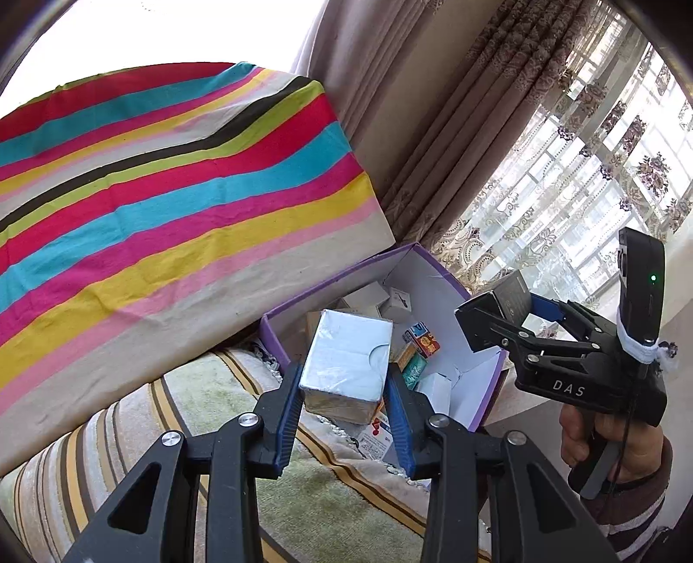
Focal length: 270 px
Tell me whether the small white box at (345, 370) needs to go down or up in the image to reach the purple-rimmed white box at (407, 268).
[A] up
[B] down
A
Is the small white box at (345, 370) supposed to come closer to the camera or go farther from the camera to get to the purple-rimmed white box at (407, 268)?
[A] closer
[B] farther
B
right or left: where does the rainbow-striped cloth at (169, 202) have to go to get to the purple-rimmed white box at (407, 268)?
[A] left
[B] right
B
The small white box at (345, 370) stays put; if you carried the rainbow-striped cloth at (169, 202) there, would you move it right or left across the image?
[A] right
[B] left
A
From the camera's point of view, does the purple-rimmed white box at (407, 268) need to move closer or farther to get to the rainbow-striped cloth at (169, 202)?
[A] farther
[B] closer
B
